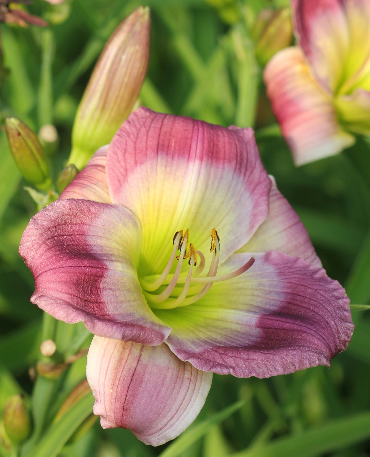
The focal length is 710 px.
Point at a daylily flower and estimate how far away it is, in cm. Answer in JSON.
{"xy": [177, 274], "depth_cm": 25.3}
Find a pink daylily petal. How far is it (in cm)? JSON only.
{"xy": [263, 319], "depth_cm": 25.8}
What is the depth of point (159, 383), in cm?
23.8
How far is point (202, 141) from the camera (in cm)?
27.3
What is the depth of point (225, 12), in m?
0.381
